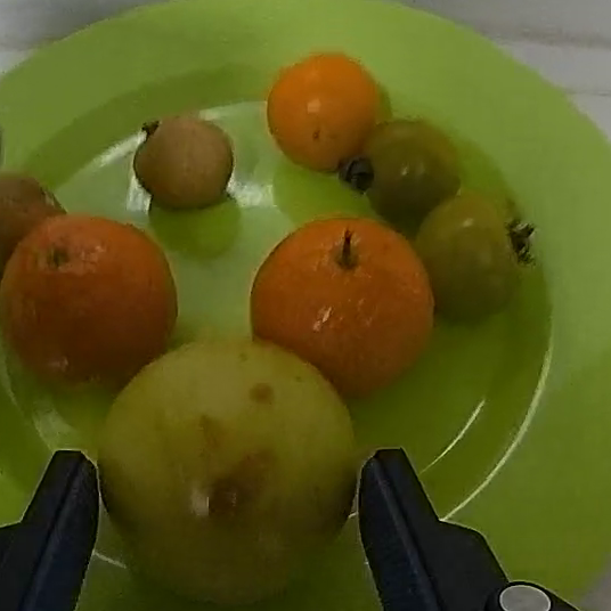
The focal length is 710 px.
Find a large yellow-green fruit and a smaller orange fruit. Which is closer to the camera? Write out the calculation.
Large yellow-green fruit: pixel (227, 463), depth ≈ 11.1 cm
Smaller orange fruit: pixel (322, 103), depth ≈ 18.6 cm
Compare the depths: 11.1 < 18.6
Answer: large yellow-green fruit
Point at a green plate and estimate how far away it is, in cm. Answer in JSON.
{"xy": [531, 417], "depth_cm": 14.9}
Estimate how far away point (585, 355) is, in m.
0.15
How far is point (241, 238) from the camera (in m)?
0.19
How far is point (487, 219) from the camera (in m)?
0.16
